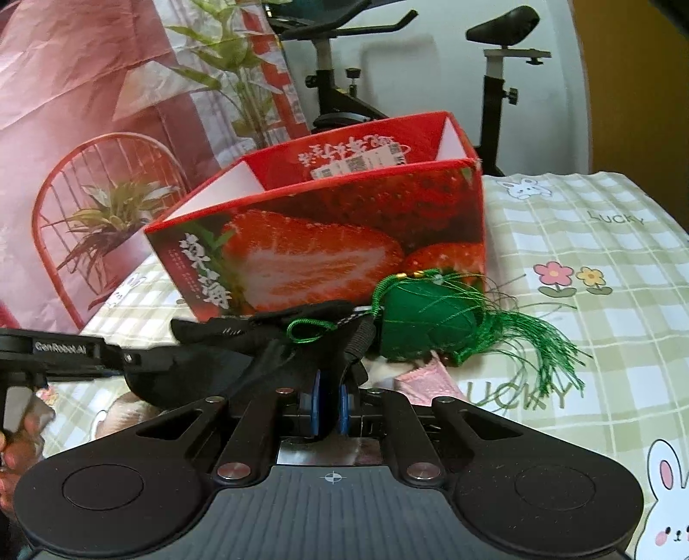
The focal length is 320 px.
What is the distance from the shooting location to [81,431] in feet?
0.890

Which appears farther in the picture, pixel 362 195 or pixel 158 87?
pixel 158 87

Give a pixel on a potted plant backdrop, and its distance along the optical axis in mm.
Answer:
(107, 215), 578 mm

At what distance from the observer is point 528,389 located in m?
0.179

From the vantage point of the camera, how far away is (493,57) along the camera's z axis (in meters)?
0.629

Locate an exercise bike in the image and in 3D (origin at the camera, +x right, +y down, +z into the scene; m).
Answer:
(326, 92), at (-0.012, -0.758, 0.992)

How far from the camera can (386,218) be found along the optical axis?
21.1 centimetres

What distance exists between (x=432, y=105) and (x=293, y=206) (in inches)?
46.81

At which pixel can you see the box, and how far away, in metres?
(327, 245), 0.238 metres

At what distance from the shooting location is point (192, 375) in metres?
0.195

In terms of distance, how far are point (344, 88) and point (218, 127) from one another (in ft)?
1.691

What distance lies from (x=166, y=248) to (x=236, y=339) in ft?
0.463

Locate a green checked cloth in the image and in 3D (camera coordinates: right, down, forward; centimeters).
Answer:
[603,267], at (26.9, -3.4, 23.0)

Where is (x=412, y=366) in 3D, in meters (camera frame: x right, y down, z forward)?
(0.061, 0.048, 0.228)

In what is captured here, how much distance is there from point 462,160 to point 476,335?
11.8 cm

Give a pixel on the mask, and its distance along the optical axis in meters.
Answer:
[207, 374], 0.198 meters

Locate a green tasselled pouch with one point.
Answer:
(431, 322)

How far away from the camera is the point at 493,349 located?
0.214 meters

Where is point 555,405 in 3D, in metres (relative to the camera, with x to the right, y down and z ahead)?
(0.145, 0.066, 0.161)

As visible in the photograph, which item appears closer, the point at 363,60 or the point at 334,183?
the point at 334,183

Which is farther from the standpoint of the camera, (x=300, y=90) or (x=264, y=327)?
(x=300, y=90)

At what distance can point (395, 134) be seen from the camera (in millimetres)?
366

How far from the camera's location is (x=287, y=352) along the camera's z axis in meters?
0.210
